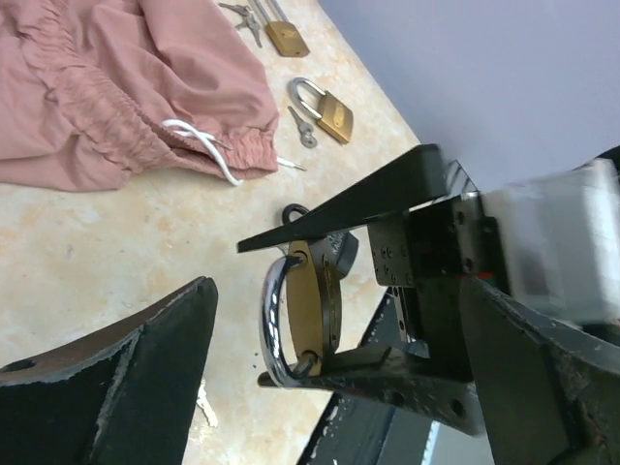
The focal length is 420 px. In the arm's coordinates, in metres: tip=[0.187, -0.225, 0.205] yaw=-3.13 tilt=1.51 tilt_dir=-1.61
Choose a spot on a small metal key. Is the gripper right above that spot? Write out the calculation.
Small metal key: at (304, 126)
Where the gripper would land: (143, 395)
Error right in the picture ≈ 0.104 m
Error up in the picture ≈ 0.337 m
Picture right, in the arm's axes = (cos(yaw), sin(yaw)) = (cos(-3.13), sin(-3.13)) = (-1.000, -0.012)
Picture up, in the arm's axes = (-sin(yaw), cos(yaw)) = (0.012, -1.000)
Move = error right * picture right + error up * picture up = 0.104 * (-1.000, -0.012) + 0.337 * (0.012, -1.000) = (-0.100, -0.338) m
New position = tip + move = (0.187, -0.225) + (-0.100, -0.338) = (0.087, -0.563) m
Length of the move = sqrt((-0.100)^2 + (-0.338)^2) = 0.352 m
Lined up (within 0.02 m)? 0.352 >= 0.02, so no
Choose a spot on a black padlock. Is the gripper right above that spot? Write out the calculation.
Black padlock: at (347, 247)
Where the gripper would land: (143, 395)
Error right in the picture ≈ 0.159 m
Error up in the picture ≈ 0.174 m
Picture right, in the arm's axes = (cos(yaw), sin(yaw)) = (cos(-3.13), sin(-3.13)) = (-1.000, -0.012)
Picture up, in the arm's axes = (-sin(yaw), cos(yaw)) = (0.012, -1.000)
Move = error right * picture right + error up * picture up = 0.159 * (-1.000, -0.012) + 0.174 * (0.012, -1.000) = (-0.157, -0.176) m
New position = tip + move = (0.187, -0.225) + (-0.157, -0.176) = (0.030, -0.401) m
Length of the move = sqrt((-0.157)^2 + (-0.176)^2) = 0.236 m
Lined up (within 0.02 m)? 0.236 >= 0.02, so no
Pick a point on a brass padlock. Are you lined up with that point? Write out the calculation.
Brass padlock: at (332, 115)
Where the gripper would land: (143, 395)
Error right in the picture ≈ 0.140 m
Error up in the picture ≈ 0.379 m
Picture right, in the arm's axes = (cos(yaw), sin(yaw)) = (cos(-3.13), sin(-3.13)) = (-1.000, -0.012)
Picture up, in the arm's axes = (-sin(yaw), cos(yaw)) = (0.012, -1.000)
Move = error right * picture right + error up * picture up = 0.140 * (-1.000, -0.012) + 0.379 * (0.012, -1.000) = (-0.135, -0.381) m
New position = tip + move = (0.187, -0.225) + (-0.135, -0.381) = (0.052, -0.606) m
Length of the move = sqrt((-0.135)^2 + (-0.381)^2) = 0.404 m
Lined up (within 0.02 m)? 0.404 >= 0.02, so no
